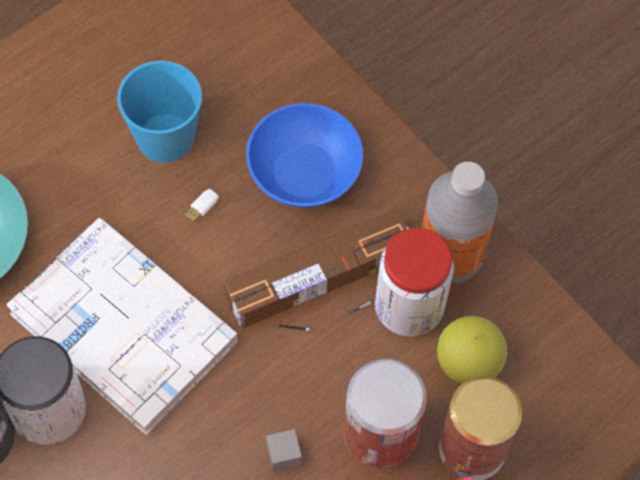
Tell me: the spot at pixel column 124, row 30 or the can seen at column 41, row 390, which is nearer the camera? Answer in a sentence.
Looking at the spot at pixel column 124, row 30 and the can seen at column 41, row 390, what sits nearer the lens is the can seen at column 41, row 390.
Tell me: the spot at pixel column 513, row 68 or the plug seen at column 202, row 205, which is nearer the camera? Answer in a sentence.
Looking at the spot at pixel column 513, row 68 and the plug seen at column 202, row 205, what sits nearer the lens is the plug seen at column 202, row 205.
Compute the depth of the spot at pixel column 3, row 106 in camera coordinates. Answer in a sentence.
Relative to the camera, the spot at pixel column 3, row 106 sits at a depth of 5.5 feet.
